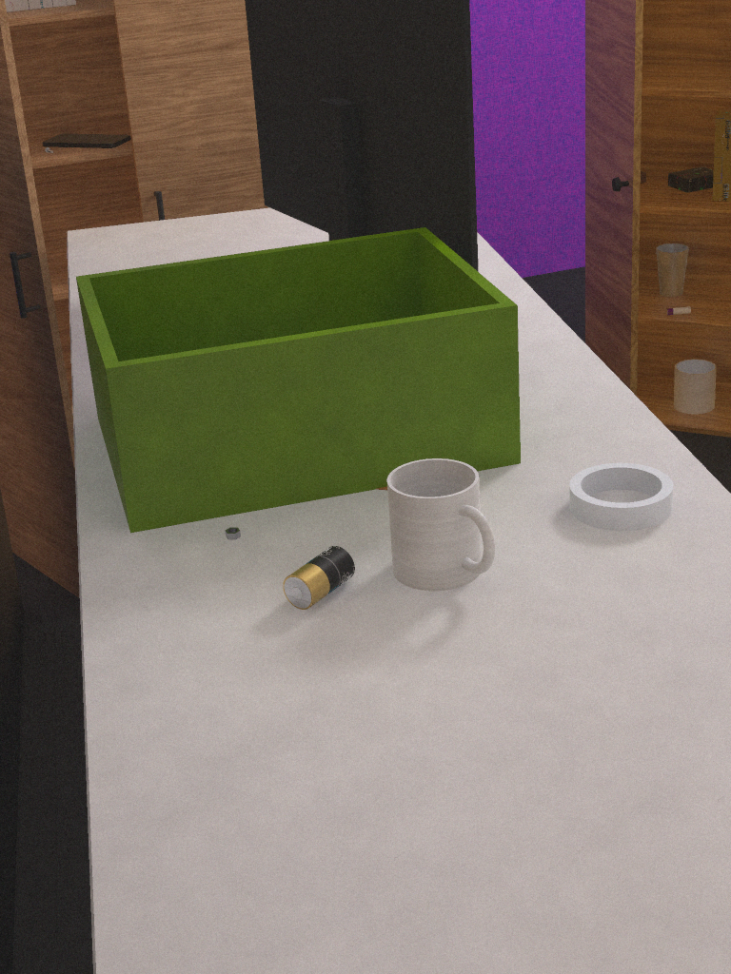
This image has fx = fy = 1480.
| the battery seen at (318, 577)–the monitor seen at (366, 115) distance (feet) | 2.5 |
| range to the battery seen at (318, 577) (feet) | 4.2 |
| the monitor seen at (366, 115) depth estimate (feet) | 5.9 |
